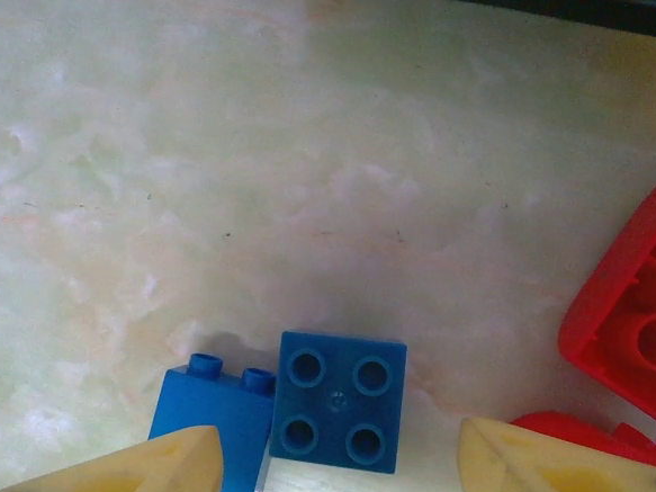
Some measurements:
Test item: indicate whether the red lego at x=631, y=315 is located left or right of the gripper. right
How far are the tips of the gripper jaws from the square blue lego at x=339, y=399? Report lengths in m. roughly 0.015 m
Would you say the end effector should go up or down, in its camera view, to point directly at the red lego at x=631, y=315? up
